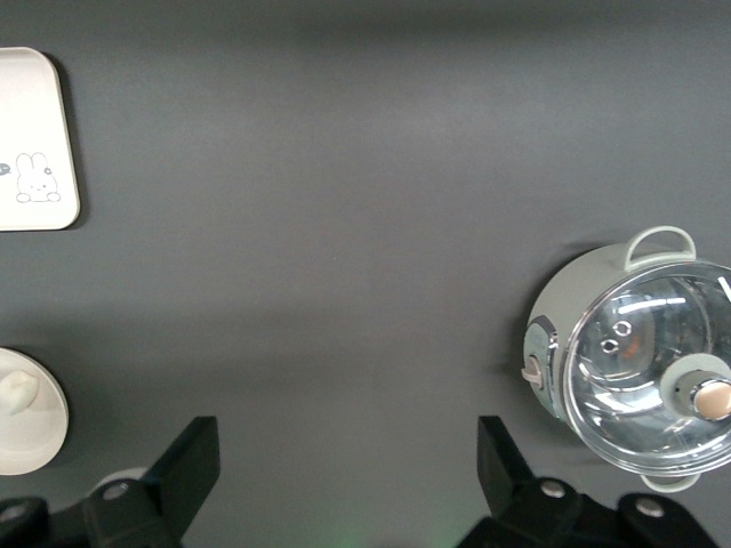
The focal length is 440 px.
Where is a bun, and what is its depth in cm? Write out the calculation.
Position in the image: (21, 391)
Edges: (19, 371), (19, 412)
Apparent size = 412 - 371 = 41 px
Actual size ≈ 5.6 cm
Depth = focal length × actual size / apparent size = 440 × 5.6 / 41 = 60.1 cm
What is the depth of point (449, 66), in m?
0.524
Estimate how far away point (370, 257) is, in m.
0.576
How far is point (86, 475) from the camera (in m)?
0.662
